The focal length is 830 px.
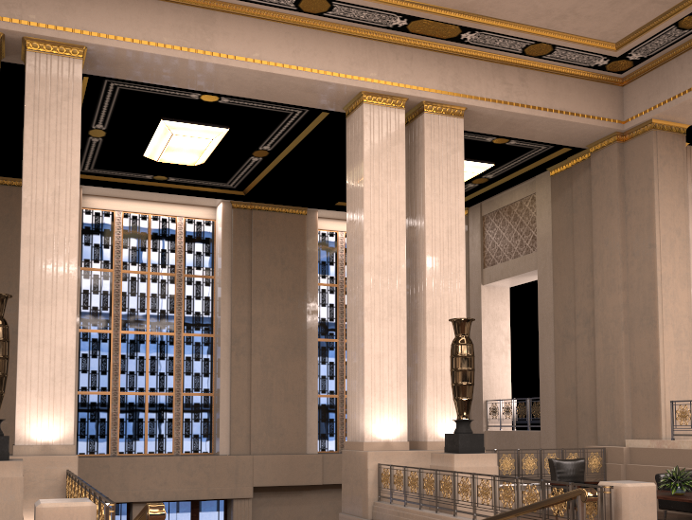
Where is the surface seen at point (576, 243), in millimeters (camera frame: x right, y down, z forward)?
(4278, -285, 15674)

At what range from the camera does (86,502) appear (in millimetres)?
5526

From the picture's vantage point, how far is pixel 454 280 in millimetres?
13027

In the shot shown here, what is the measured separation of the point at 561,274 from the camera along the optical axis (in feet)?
52.6

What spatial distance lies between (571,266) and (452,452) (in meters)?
6.04

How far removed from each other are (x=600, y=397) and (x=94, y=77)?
970cm

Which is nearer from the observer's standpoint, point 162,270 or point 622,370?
point 622,370

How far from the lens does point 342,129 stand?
573 inches

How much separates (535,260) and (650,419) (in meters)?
4.56

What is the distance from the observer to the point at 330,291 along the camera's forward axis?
2019cm

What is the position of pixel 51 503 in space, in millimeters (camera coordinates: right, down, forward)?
(-1980, 1628, 5447)

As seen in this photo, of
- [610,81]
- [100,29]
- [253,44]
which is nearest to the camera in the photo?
[100,29]

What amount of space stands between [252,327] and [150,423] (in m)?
3.09

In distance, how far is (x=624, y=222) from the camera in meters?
14.5

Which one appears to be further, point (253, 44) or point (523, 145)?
point (523, 145)

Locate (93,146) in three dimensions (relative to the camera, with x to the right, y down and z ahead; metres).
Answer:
(-4.69, -2.08, 15.84)

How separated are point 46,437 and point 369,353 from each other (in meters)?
4.63

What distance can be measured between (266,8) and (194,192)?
22.5 ft

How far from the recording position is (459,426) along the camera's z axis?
439 inches

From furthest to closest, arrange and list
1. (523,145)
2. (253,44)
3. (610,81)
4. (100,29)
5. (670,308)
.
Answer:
1. (523,145)
2. (610,81)
3. (670,308)
4. (253,44)
5. (100,29)

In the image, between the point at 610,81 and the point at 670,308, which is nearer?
the point at 670,308

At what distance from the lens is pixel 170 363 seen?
60.4 ft

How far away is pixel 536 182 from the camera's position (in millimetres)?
17164
